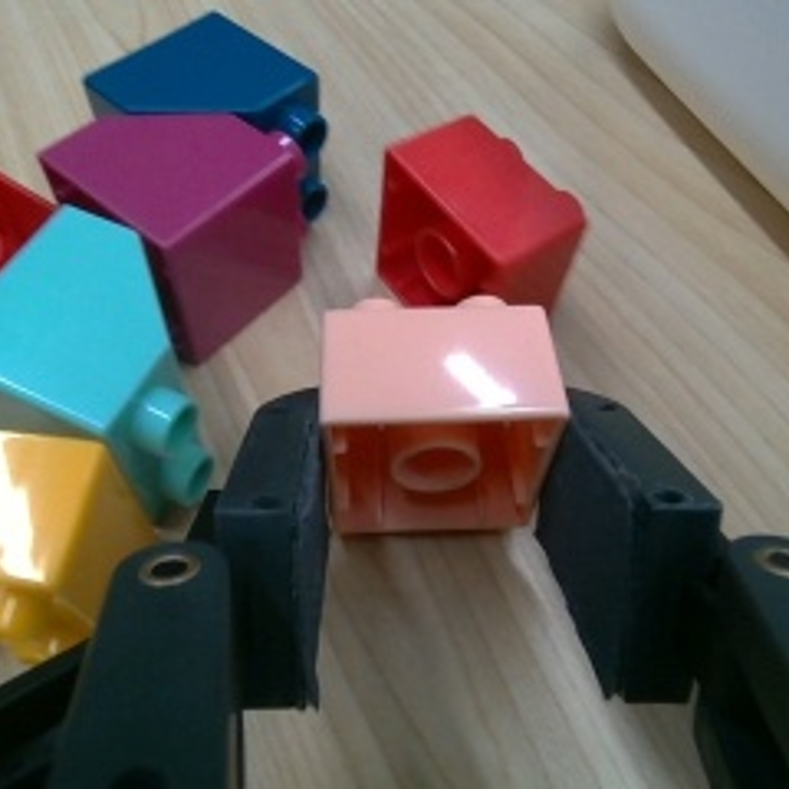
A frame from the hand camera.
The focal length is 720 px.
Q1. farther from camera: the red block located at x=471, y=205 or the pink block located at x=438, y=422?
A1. The red block.

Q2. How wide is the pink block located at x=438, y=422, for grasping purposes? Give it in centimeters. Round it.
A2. 3 cm.

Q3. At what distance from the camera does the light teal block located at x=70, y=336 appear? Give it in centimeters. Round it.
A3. 10 cm.

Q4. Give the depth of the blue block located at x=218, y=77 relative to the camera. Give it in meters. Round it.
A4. 0.13 m.

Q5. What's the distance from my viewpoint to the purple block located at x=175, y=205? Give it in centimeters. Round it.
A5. 11 cm.

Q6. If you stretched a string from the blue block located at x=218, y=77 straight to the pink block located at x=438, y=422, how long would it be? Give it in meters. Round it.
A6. 0.09 m.

